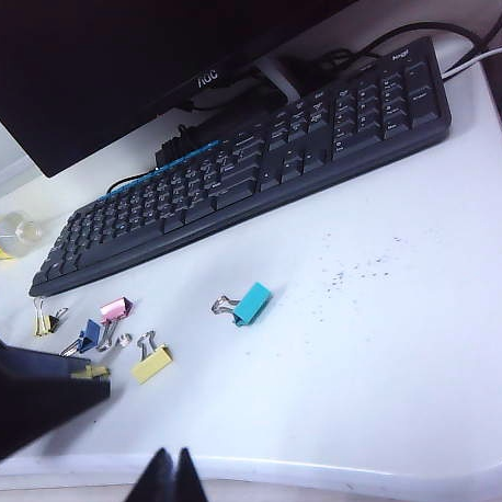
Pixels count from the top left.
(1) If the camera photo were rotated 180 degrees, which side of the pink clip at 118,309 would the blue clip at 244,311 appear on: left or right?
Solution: left
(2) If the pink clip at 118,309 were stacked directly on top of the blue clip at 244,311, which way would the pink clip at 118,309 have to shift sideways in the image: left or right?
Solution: right
